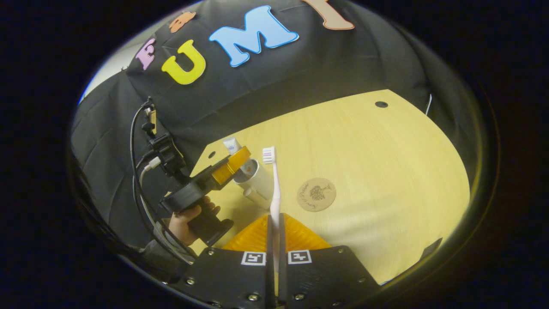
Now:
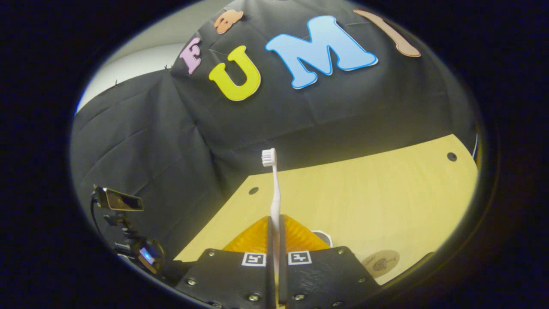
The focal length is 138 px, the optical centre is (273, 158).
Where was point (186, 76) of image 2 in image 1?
[141, 72]
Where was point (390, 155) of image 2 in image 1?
[320, 108]
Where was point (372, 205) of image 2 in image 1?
[301, 145]
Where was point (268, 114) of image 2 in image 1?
[213, 90]
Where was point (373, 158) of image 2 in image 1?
[305, 113]
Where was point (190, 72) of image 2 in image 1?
[145, 68]
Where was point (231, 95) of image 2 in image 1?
[182, 81]
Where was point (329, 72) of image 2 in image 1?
[258, 51]
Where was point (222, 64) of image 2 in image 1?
[173, 57]
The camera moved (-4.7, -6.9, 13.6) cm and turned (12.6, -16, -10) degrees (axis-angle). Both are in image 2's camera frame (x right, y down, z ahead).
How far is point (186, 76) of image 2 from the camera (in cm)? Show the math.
In image 1: (141, 72)
Lens distortion: too large to triangulate
Depth ≈ 64.5 cm
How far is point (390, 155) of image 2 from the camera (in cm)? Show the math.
In image 1: (320, 108)
Lens distortion: too large to triangulate
Depth ≈ 39.4 cm
